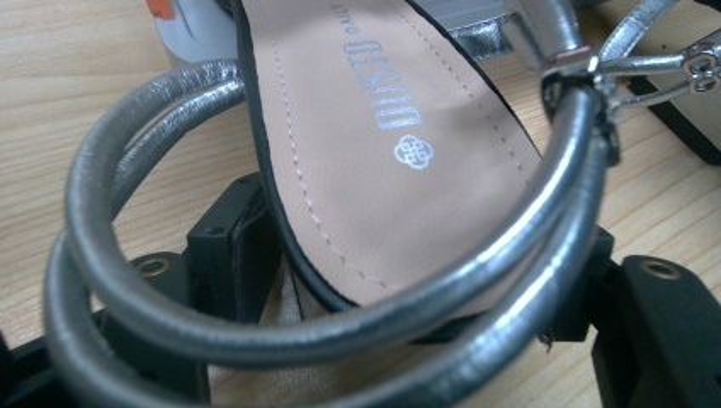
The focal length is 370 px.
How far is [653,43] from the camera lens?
0.181 m

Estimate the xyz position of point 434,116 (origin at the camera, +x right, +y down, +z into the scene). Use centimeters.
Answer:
(1.5, -1.8, 7.5)

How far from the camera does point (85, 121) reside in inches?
4.72

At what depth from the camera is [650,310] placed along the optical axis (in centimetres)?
6.0

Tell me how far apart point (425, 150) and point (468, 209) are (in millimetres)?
16

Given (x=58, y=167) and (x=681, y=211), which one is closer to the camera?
(x=58, y=167)

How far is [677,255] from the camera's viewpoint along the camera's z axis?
12.7 centimetres

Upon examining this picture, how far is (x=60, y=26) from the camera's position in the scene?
0.446 ft

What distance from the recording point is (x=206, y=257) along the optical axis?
0.238 ft

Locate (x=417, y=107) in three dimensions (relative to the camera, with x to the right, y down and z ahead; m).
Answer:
(0.012, -0.020, 0.076)

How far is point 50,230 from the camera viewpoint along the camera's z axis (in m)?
0.103

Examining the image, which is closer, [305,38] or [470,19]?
[305,38]

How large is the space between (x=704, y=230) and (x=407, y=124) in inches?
5.23

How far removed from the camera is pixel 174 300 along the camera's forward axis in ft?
0.211

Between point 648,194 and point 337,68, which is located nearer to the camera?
point 337,68

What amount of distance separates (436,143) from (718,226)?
0.441 ft

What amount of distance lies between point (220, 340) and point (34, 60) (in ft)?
0.462
